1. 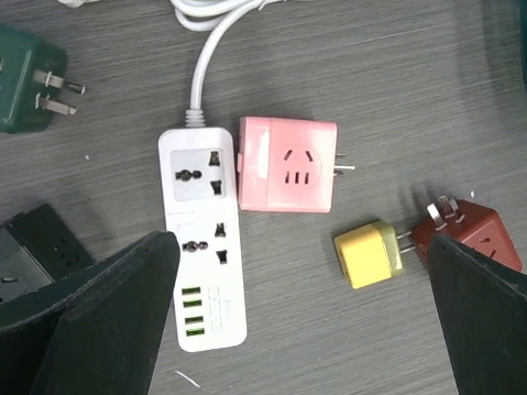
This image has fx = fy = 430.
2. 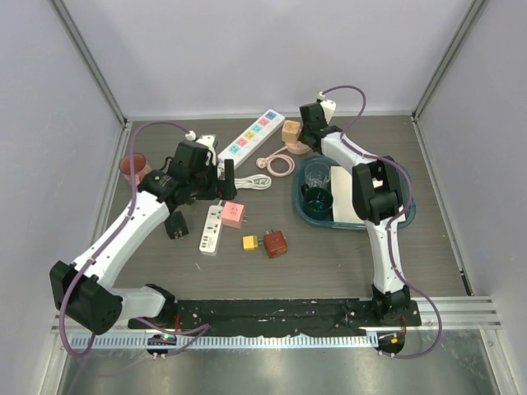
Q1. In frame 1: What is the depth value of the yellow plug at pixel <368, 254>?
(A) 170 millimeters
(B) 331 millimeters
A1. (B)

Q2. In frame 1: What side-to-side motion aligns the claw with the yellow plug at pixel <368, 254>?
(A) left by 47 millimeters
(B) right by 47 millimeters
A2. (B)

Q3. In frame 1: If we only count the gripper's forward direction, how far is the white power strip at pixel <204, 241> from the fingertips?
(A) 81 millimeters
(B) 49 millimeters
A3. (A)

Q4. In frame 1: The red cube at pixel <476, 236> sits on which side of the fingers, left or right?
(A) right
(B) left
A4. (A)

